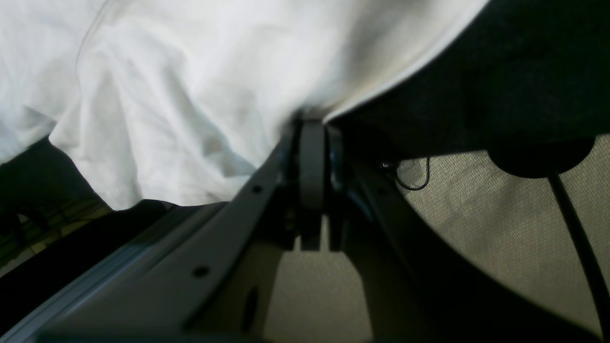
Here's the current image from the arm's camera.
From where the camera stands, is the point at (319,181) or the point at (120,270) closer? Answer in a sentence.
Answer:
Of the point at (319,181) and the point at (120,270), the lower depth value goes to the point at (319,181).
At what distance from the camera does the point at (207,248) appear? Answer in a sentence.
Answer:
Measured from the camera, the point at (207,248) is 2.5 inches away.
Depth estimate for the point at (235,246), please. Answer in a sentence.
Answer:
The point at (235,246) lies at roughly 2.5 inches from the camera.
